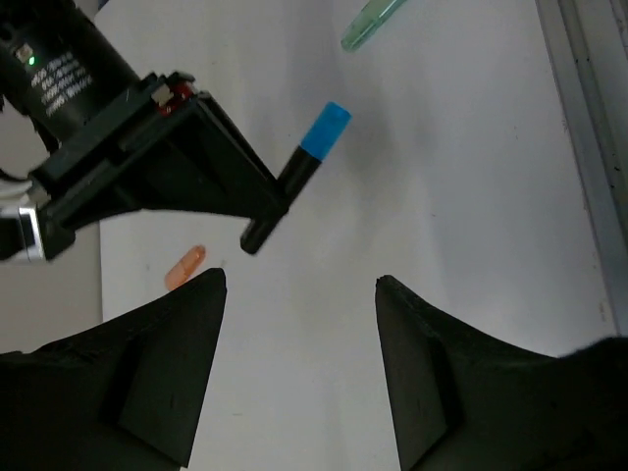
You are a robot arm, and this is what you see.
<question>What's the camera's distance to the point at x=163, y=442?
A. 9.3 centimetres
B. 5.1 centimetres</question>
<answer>A</answer>
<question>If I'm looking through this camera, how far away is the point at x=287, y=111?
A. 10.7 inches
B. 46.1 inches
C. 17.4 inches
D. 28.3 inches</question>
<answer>C</answer>
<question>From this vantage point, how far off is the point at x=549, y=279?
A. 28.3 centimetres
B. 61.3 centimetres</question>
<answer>A</answer>
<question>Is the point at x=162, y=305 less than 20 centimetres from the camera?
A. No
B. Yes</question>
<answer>B</answer>
